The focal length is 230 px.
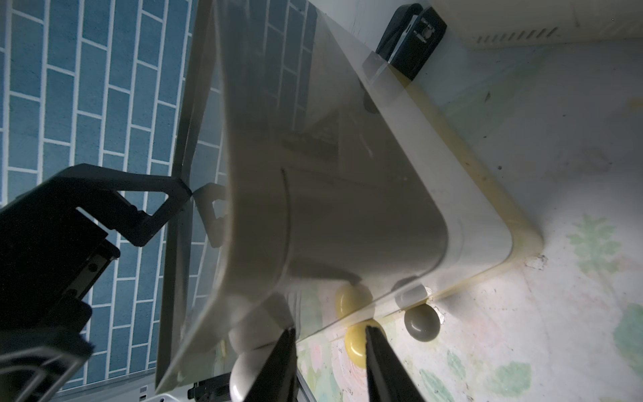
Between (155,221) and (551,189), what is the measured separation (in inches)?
11.65

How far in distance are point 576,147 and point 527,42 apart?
0.087 metres

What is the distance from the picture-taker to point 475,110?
0.681 feet

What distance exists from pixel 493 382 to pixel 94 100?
739 mm

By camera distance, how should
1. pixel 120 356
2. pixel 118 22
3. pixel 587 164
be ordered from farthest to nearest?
pixel 120 356
pixel 118 22
pixel 587 164

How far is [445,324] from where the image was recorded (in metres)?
0.213

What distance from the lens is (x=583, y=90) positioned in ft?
0.508

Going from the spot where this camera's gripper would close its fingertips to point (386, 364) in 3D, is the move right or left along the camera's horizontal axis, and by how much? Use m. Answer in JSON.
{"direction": "right", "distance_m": 0.019}

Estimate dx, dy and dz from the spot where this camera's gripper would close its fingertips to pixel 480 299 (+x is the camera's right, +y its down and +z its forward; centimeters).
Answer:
(13.2, 2.2, 9.7)

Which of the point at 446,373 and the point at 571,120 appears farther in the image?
the point at 446,373

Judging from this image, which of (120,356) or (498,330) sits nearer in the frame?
(498,330)

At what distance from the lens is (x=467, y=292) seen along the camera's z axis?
200 mm

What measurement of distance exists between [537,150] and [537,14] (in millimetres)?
85

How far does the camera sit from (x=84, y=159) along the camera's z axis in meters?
0.467

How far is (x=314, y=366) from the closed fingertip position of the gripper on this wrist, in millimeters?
327

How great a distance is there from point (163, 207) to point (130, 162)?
47.5 cm

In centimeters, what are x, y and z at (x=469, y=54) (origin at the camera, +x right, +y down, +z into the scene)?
(13.8, -13.8, 21.6)

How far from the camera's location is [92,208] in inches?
6.33

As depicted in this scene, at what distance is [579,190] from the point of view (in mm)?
152

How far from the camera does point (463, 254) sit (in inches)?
3.40

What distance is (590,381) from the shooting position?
0.142 meters

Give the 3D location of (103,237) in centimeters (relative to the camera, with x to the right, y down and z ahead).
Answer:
(-17.1, 2.1, 17.4)

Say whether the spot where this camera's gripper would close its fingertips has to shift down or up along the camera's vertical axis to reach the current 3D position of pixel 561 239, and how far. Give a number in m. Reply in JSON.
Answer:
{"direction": "up", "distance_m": 0.031}

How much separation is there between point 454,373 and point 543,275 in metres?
0.109

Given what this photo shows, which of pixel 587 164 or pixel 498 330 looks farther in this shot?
pixel 498 330

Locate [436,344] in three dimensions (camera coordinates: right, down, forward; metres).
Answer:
(0.108, 0.122, 0.217)

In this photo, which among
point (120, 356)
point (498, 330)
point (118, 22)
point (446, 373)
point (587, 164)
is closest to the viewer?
point (587, 164)
